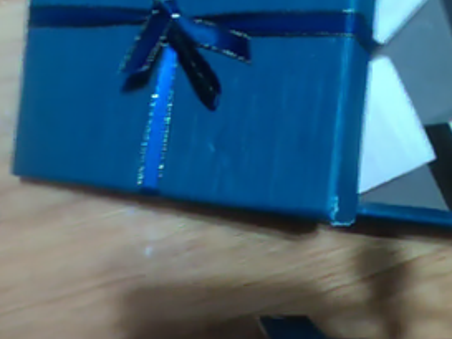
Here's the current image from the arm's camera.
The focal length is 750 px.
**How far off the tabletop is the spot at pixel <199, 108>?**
Its height is 2.7 in.

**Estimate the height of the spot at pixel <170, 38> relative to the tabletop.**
It's 2.9 in up.

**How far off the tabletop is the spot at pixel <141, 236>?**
It's 0.0 in up.

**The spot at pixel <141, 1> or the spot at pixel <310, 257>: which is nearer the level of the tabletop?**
The spot at pixel <310, 257> is lower.

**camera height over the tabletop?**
The camera is at 14.7 in.

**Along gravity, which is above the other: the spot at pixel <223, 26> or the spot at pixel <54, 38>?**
It's the spot at pixel <223, 26>.

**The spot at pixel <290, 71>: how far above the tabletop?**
Its height is 3.4 in.

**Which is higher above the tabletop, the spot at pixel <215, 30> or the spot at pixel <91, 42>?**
The spot at pixel <215, 30> is higher.

